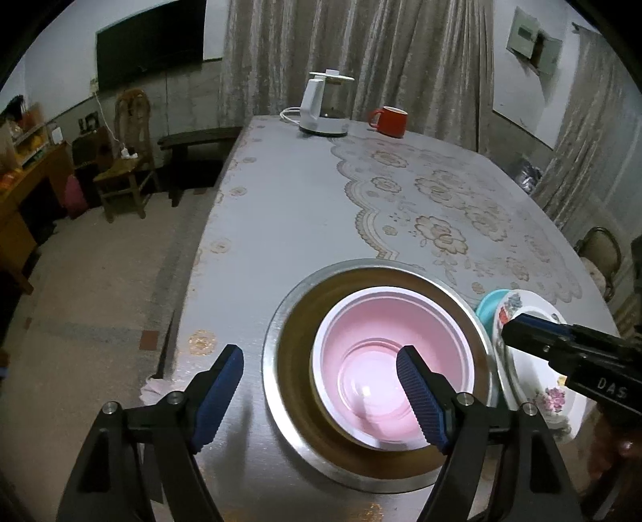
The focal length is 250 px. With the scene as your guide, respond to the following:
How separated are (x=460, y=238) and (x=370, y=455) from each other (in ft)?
1.124

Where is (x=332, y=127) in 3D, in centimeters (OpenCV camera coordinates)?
(3.3, -38.4, 53.1)

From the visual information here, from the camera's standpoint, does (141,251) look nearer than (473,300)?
No

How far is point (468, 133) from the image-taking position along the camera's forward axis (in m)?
1.390

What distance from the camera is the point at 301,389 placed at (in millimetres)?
139

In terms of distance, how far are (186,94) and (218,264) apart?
6.430ft

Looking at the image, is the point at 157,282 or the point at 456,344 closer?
the point at 456,344

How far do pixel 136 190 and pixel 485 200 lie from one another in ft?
6.529

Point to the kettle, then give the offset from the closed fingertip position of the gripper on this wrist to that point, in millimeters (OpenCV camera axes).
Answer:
(325, 109), offset (17, -467, 381)

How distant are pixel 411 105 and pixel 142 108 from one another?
6.967ft

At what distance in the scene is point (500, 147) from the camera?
1.794 meters

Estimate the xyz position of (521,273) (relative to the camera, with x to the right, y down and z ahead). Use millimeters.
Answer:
(345, -13, 316)

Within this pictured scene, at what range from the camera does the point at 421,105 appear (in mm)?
1446

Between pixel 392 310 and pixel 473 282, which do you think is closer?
pixel 392 310

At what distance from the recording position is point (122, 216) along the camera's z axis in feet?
4.860

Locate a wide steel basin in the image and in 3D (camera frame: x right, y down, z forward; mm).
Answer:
(277, 353), at (-26, 45, 147)

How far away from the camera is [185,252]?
51.95 inches

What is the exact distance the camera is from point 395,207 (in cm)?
36.6

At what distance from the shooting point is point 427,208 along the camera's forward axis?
382mm

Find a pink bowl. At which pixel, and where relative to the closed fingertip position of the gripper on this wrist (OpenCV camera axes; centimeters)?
(390, 360), offset (6.1, 3.3, 6.6)
